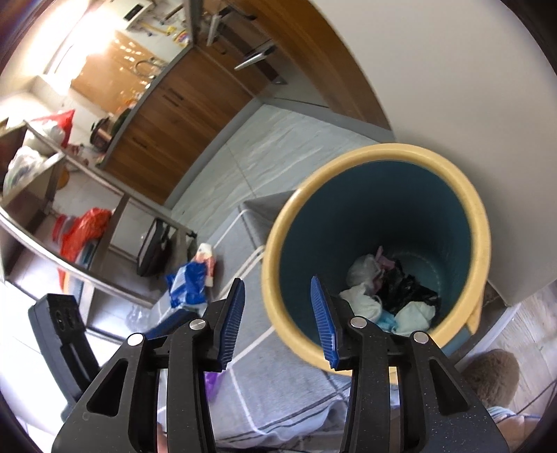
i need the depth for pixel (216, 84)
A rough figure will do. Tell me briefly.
Somewhere near 1.3 m.
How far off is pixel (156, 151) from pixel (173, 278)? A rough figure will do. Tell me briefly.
Best guess: 1.4 m.
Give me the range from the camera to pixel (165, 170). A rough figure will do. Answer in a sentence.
It's about 1.5 m away.
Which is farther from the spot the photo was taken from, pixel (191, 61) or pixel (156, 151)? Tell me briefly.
Pixel (156, 151), by depth.
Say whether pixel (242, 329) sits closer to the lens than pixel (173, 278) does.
Yep
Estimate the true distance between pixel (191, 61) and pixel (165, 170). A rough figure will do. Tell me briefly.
roughly 0.9 m
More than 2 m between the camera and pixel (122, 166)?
Nope
